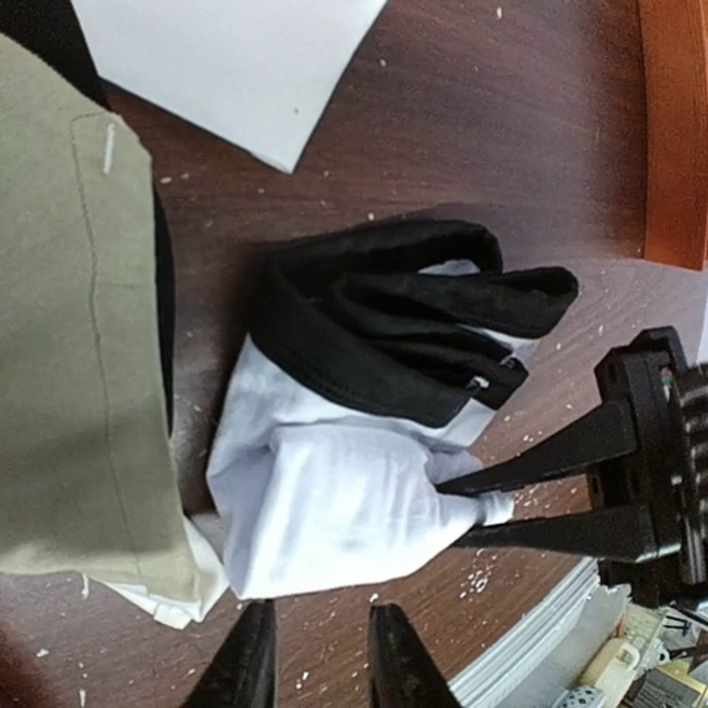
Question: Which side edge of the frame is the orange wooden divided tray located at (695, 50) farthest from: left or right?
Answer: Left

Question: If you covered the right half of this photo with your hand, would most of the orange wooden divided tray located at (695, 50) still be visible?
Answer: No

